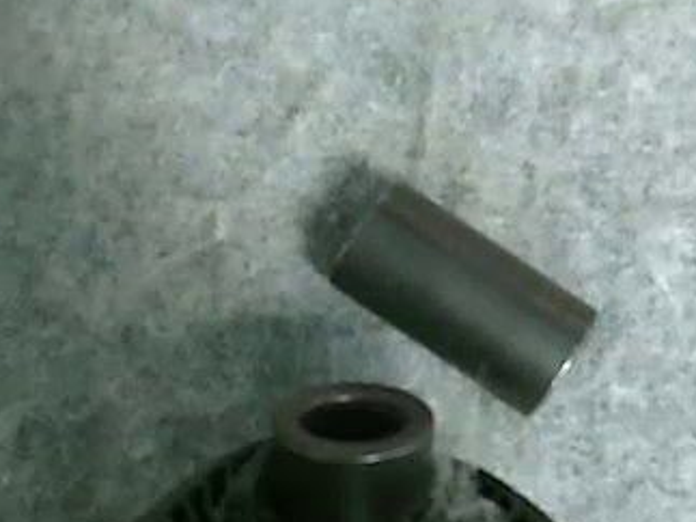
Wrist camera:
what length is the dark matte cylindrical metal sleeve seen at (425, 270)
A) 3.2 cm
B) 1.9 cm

A)

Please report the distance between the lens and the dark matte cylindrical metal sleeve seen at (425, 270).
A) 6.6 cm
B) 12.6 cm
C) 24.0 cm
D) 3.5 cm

B)

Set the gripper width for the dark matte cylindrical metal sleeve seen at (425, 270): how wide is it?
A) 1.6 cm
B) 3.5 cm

A)

